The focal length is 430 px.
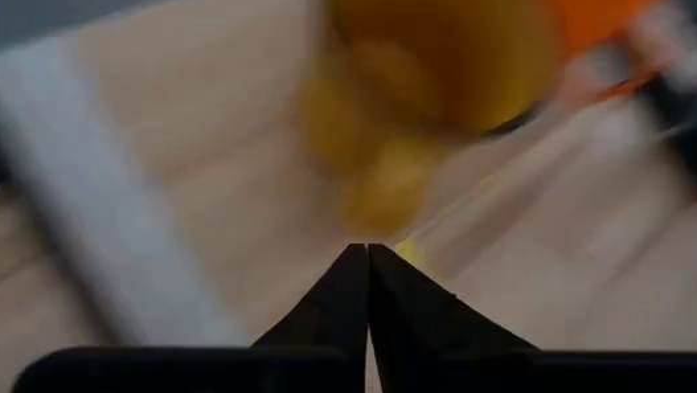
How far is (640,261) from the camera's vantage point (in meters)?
0.505

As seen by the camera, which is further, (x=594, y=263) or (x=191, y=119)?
(x=594, y=263)

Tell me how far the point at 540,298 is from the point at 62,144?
0.436m

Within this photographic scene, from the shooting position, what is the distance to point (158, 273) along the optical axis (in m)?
0.205

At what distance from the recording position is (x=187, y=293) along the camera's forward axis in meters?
0.207

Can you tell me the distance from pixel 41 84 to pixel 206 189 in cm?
9.9

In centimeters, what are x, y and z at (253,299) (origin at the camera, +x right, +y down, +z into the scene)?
(-4.9, 5.2, 21.7)

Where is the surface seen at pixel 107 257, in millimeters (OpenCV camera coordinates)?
(-115, 29, 199)

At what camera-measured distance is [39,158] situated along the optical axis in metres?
0.201

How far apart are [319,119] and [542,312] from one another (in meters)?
0.330

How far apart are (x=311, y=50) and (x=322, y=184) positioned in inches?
3.47

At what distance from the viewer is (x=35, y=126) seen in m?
0.204

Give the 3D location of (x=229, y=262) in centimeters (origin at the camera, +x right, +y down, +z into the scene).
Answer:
(-6.1, 3.4, 21.8)

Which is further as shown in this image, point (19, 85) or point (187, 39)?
point (187, 39)

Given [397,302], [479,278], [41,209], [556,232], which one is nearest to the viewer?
[397,302]

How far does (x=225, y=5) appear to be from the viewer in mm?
259

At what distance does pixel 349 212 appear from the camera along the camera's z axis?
24.5cm

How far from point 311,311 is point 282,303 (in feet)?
0.517

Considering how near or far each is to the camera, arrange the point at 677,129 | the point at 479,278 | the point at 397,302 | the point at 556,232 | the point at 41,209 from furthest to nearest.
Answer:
1. the point at 677,129
2. the point at 556,232
3. the point at 479,278
4. the point at 41,209
5. the point at 397,302

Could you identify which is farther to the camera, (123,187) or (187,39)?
(187,39)

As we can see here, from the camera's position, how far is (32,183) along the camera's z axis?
197mm

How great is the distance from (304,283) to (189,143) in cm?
9.8

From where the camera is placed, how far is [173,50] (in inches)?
9.45
